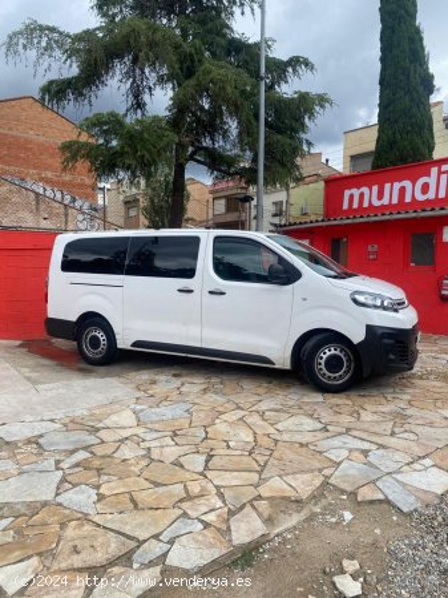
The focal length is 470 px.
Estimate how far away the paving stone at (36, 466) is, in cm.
361.3
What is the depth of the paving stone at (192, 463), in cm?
370.3
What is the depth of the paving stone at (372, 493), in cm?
323.8
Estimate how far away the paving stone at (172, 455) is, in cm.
388.9
